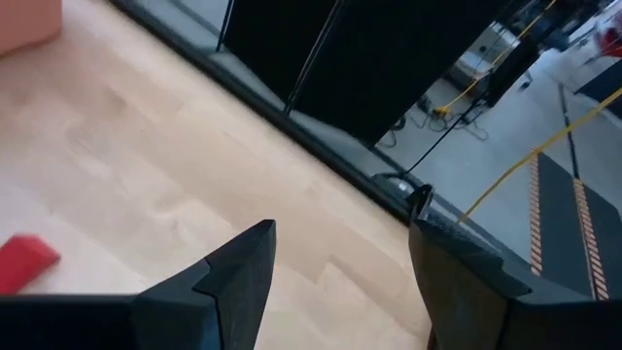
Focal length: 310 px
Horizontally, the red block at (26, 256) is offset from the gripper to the left.
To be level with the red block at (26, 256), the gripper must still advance 10.9 centimeters.
